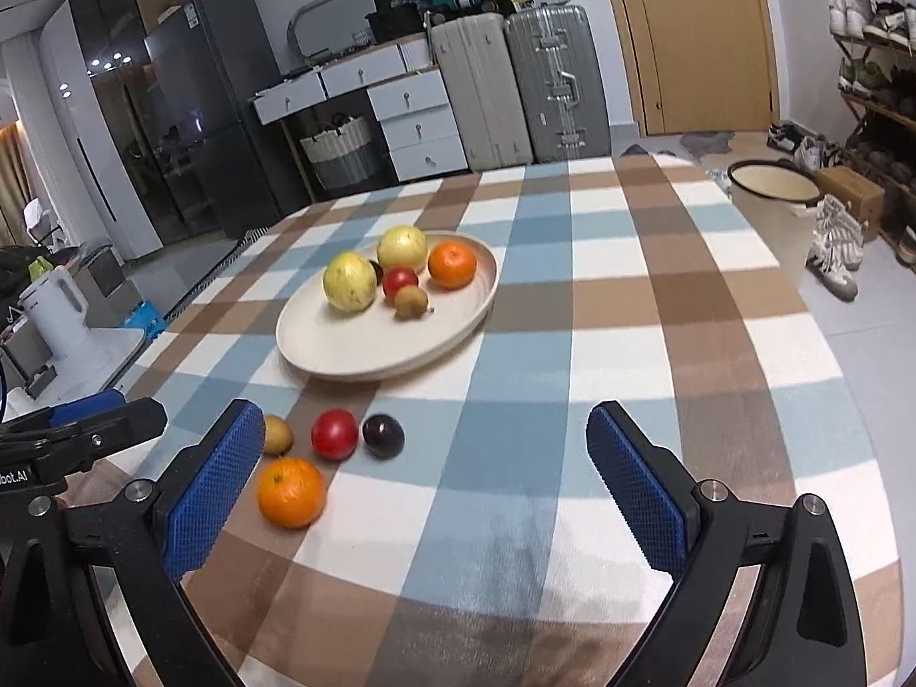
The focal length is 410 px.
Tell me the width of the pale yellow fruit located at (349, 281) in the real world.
about 4.9 centimetres

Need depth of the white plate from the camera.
about 34.2 centimetres

